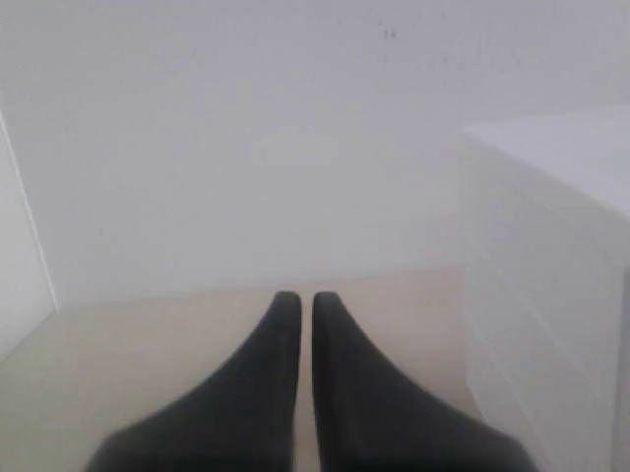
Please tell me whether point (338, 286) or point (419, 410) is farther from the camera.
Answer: Farther: point (338, 286)
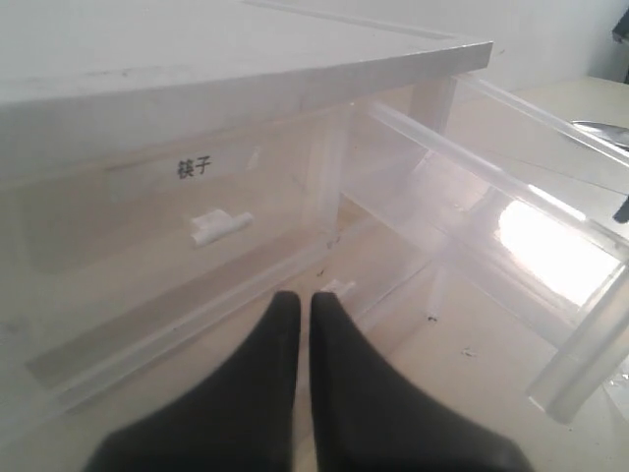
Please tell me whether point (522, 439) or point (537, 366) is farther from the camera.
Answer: Farther: point (537, 366)
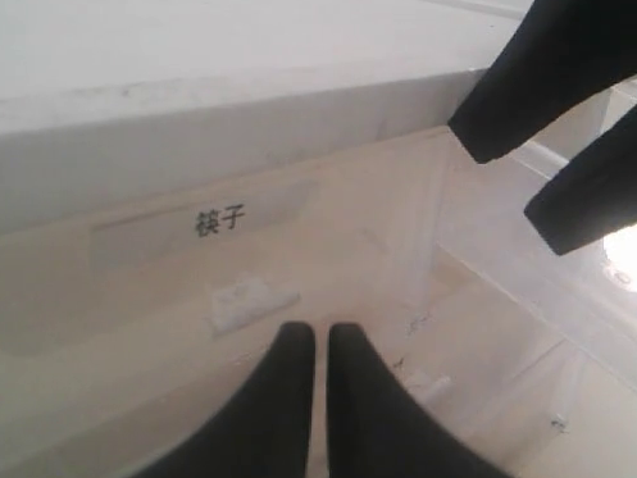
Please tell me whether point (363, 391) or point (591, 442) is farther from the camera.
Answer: Farther: point (591, 442)
